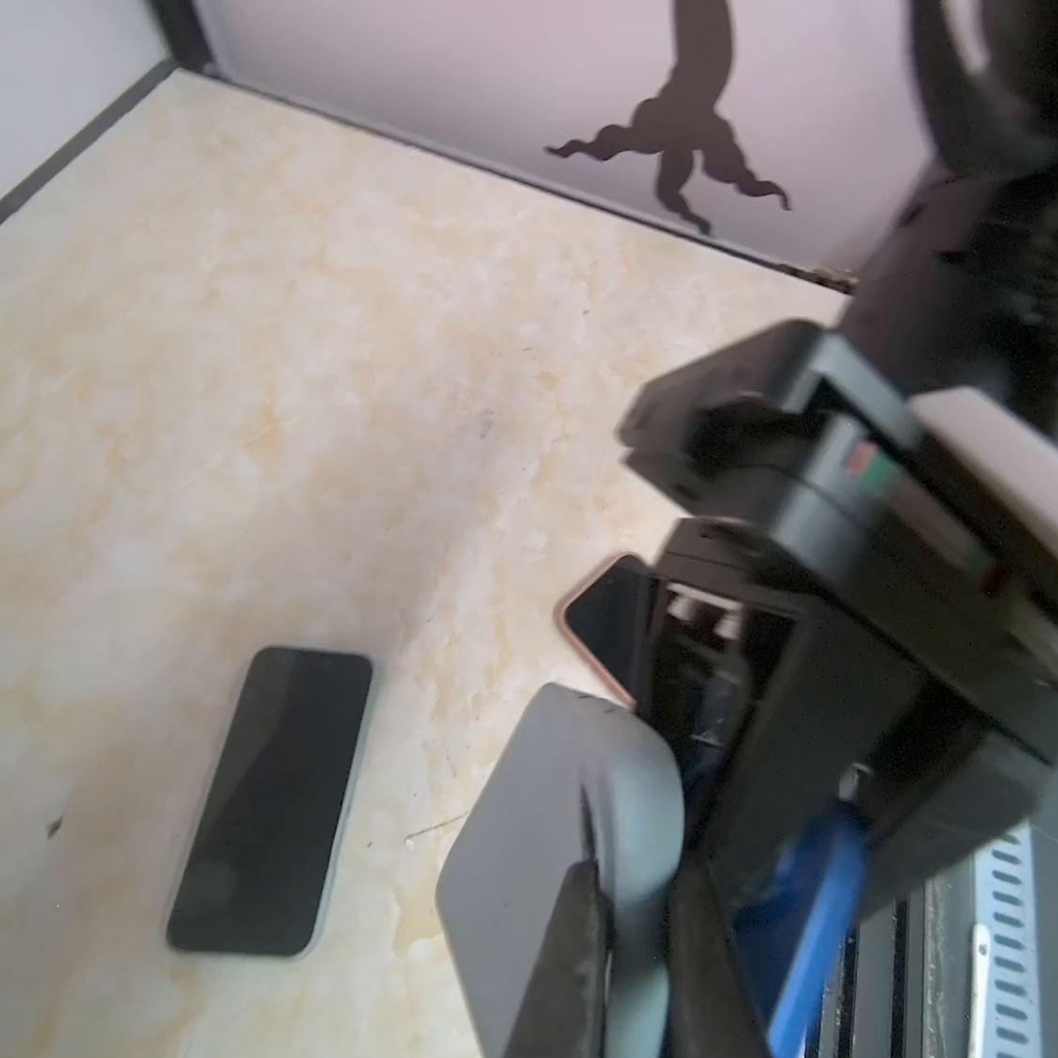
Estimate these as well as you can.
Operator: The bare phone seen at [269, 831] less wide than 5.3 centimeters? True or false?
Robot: False
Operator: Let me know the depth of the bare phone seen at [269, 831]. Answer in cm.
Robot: 34 centimeters
